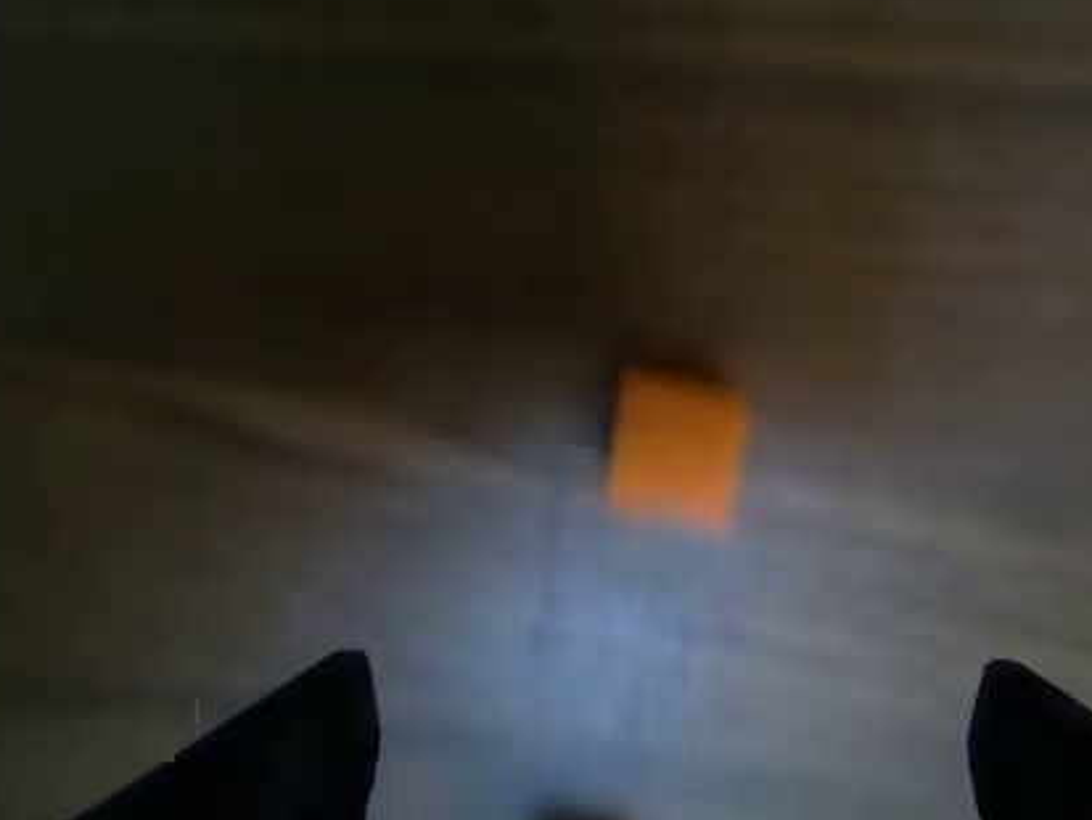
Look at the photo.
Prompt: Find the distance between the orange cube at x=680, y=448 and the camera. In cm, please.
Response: 17.4 cm

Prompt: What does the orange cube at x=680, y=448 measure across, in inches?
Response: 1.0 in

